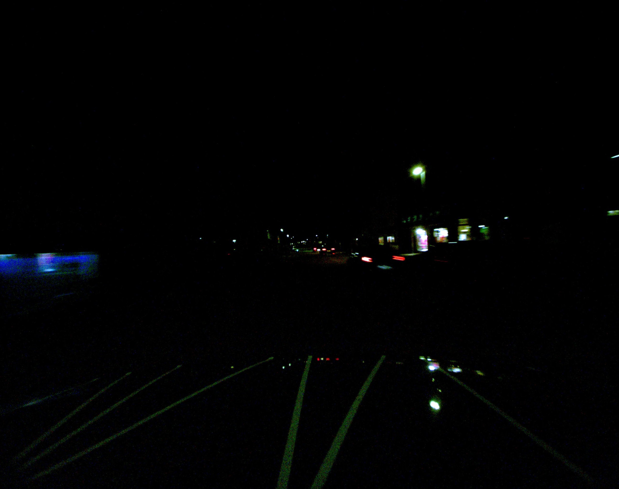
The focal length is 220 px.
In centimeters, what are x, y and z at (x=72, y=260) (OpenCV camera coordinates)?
(-619, 35, 566)

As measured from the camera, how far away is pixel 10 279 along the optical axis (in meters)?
4.74

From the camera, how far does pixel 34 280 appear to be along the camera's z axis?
5.12 meters

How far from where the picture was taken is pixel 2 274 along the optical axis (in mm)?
4622

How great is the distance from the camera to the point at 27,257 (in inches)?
180

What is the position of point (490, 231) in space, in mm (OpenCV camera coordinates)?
(13178, -1117, 15922)

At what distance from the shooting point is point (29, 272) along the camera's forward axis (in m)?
5.03

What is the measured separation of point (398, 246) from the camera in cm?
3189

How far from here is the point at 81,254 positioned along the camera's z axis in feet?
18.7

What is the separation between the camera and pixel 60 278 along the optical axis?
18.8 ft

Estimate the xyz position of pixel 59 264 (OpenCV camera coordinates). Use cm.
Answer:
(-656, 45, 568)

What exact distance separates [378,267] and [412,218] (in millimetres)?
18880

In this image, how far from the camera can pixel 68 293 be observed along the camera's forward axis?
18.4 feet

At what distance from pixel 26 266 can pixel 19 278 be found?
0.93ft
